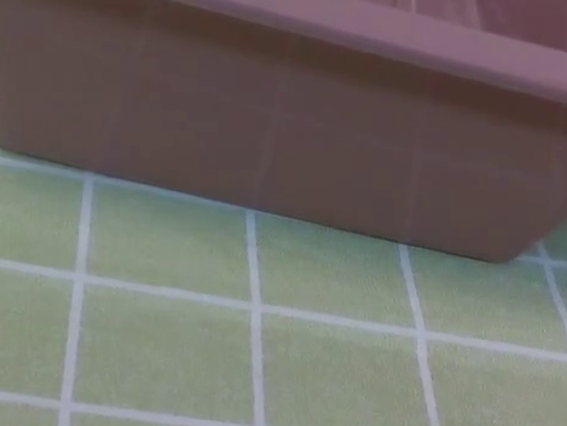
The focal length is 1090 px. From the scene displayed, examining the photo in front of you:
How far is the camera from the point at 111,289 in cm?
28.8

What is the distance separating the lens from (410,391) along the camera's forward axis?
0.969 feet

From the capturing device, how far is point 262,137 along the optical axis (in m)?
0.291

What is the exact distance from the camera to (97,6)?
0.826 ft

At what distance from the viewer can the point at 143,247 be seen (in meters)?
0.302

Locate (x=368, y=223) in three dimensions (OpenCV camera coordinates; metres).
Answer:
(0.025, 0.003, 0.326)

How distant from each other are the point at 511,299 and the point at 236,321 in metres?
0.091

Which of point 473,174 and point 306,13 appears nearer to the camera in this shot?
point 306,13

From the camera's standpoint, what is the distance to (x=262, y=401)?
10.94 inches

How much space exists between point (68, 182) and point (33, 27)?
61 mm

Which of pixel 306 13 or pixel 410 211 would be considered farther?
pixel 410 211

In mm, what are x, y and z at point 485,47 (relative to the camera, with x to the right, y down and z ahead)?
(46, -37, 253)

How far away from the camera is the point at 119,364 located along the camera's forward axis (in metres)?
0.272

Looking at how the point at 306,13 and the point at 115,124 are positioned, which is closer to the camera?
the point at 306,13

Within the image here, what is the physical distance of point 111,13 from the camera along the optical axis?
0.832 feet

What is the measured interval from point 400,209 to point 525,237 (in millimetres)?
39

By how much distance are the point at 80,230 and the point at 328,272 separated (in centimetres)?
7.3

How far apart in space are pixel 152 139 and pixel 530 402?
0.416 ft

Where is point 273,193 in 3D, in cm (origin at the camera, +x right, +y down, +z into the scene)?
(-0.3, -0.6, 31.6)

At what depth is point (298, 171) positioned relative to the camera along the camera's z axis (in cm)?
30.5

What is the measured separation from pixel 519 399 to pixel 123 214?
12.2cm
